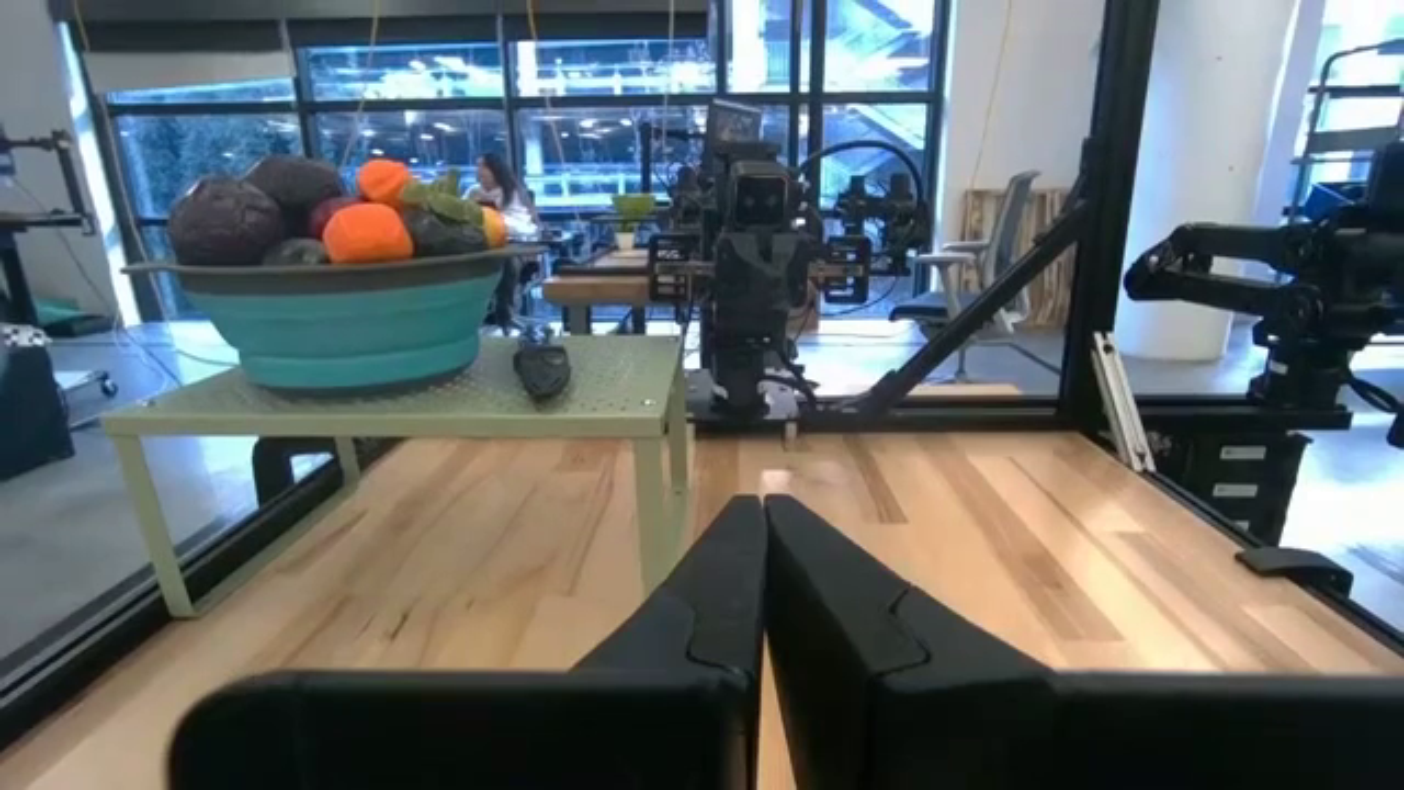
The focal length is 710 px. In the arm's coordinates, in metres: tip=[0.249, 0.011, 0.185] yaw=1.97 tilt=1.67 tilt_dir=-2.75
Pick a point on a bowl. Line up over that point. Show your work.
Bowl: at (338, 330)
Spot straight below the gripper: below the picture
Gap right in the picture ≈ -0.214 m
Gap up in the picture ≈ 0.287 m
Picture right, in the arm's axes = (cos(yaw), sin(yaw)) = (cos(1.97), sin(1.97)) = (-0.389, 0.921)
Picture up, in the arm's axes = (-sin(yaw), cos(yaw)) = (-0.921, -0.389)
Move = gap right · picture right + gap up · picture up = -0.214 · (-0.389, 0.921) + 0.287 · (-0.921, -0.389) = (-0.181, -0.309) m
Goal = tip + move = (0.249, 0.011) + (-0.181, -0.309) = (0.068, -0.298) m
Distance to move = √((-0.181)² + (-0.309)²) = 0.358 m
Lined up before moving (within 0.02 m)? 0.358 ≥ 0.02, so no
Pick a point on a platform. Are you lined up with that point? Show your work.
Platform: at (461, 571)
Spot straight below the gripper: below the picture
Gap right in the picture ≈ -0.184 m
Gap up in the picture ≈ 0.345 m
Picture right, in the arm's axes = (cos(yaw), sin(yaw)) = (cos(1.97), sin(1.97)) = (-0.389, 0.921)
Picture up, in the arm's axes = (-sin(yaw), cos(yaw)) = (-0.921, -0.389)
Move = gap right · picture right + gap up · picture up = -0.184 · (-0.389, 0.921) + 0.345 · (-0.921, -0.389) = (-0.246, -0.304) m
Goal = tip + move = (0.249, 0.011) + (-0.246, -0.304) = (0.003, -0.293) m
Distance to move = √((-0.246)² + (-0.304)²) = 0.391 m
Lined up (within 0.02 m)? 0.391 ≥ 0.02, so no
